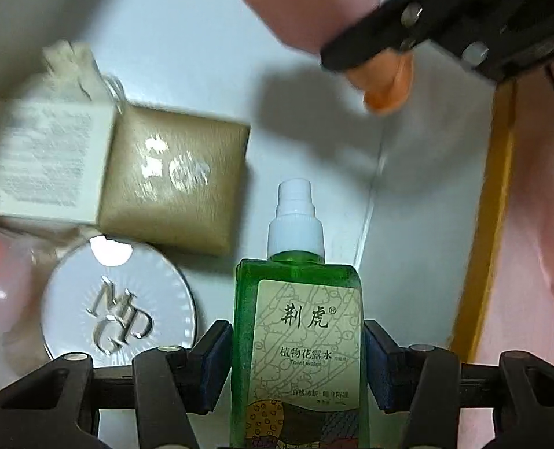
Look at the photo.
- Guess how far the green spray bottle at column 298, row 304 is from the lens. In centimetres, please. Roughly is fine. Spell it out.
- Fourteen centimetres
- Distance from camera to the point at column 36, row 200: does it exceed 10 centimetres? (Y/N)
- Y
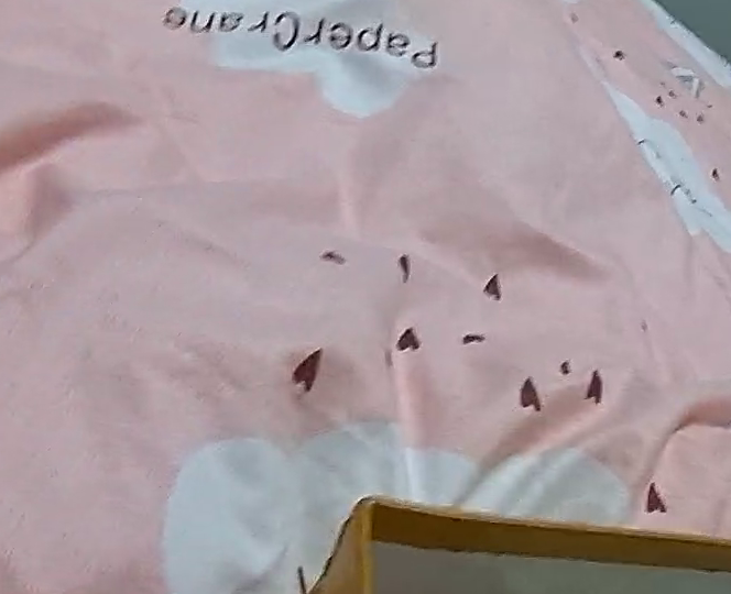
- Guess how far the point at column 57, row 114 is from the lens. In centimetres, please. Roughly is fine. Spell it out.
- Thirty-three centimetres
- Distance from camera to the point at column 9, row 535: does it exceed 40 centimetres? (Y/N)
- N
